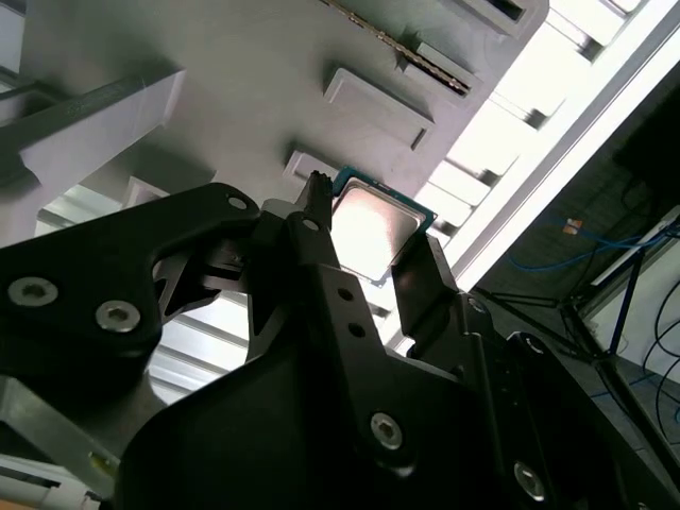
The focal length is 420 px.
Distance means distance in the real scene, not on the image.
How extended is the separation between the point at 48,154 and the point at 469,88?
168 mm

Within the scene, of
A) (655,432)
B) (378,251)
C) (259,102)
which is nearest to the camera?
(378,251)

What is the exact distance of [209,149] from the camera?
23.6 cm

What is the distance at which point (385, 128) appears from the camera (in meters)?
0.223

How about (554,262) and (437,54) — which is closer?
(437,54)

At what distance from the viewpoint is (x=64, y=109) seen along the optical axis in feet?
0.457

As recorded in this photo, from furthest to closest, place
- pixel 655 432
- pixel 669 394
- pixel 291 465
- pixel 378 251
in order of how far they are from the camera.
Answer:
pixel 669 394 > pixel 655 432 > pixel 378 251 > pixel 291 465

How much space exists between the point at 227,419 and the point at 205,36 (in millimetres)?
199

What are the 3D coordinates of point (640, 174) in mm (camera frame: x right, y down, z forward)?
(789, -201, 1089)

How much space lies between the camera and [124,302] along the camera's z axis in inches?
2.82

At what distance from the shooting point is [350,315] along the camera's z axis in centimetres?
8.6

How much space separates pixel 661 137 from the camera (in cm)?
104.3

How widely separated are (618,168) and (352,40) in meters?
1.190

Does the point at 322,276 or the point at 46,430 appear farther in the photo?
the point at 322,276

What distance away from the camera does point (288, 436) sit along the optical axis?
65 mm

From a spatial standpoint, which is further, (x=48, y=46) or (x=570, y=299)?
(x=570, y=299)

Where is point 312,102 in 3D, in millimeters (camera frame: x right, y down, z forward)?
(-14, -78, 220)

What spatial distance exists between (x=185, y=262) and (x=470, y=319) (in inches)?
2.97

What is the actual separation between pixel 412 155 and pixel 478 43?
63mm

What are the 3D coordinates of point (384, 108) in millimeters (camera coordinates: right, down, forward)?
(23, -73, 214)

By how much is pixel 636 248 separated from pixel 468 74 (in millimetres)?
982

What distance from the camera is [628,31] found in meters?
0.205

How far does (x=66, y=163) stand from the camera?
139mm
